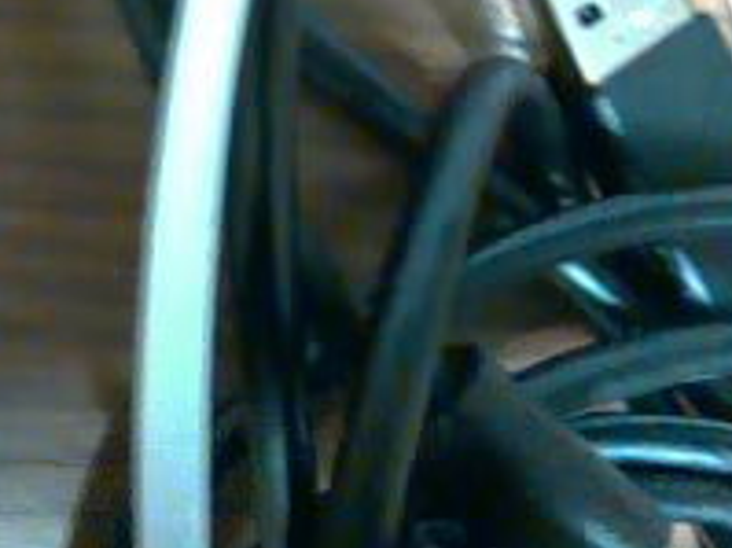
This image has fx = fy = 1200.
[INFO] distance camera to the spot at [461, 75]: 108 mm
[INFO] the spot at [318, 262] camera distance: 98 mm
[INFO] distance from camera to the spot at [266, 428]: 92 mm
